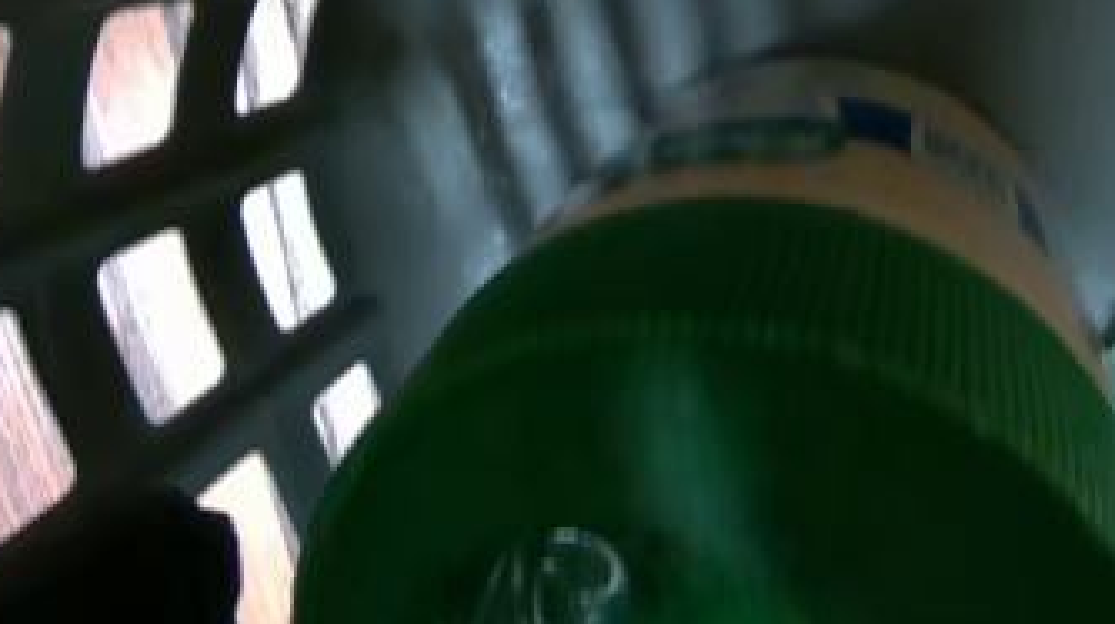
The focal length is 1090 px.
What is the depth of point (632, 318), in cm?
7.2
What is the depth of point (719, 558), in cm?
7.3
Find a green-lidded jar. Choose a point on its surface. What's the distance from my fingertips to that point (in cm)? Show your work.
Where the fingertips would meet: pixel (691, 550), depth ≈ 9.5 cm
Green-lidded jar: pixel (732, 525), depth ≈ 7.2 cm
Ahead = object depth - fingertip depth = 7.2 - 9.5 = -2.3 cm
Right of the fingertips ≈ 0.3 cm
Down from the fingertips ≈ -1.0 cm
Straight-line distance = sqrt(ahead^2 + right^2 + down^2) = sqrt((-2.3)^2 + 0.3^2 + (-1.0)^2) = 2.5 cm
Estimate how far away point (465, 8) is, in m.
0.151
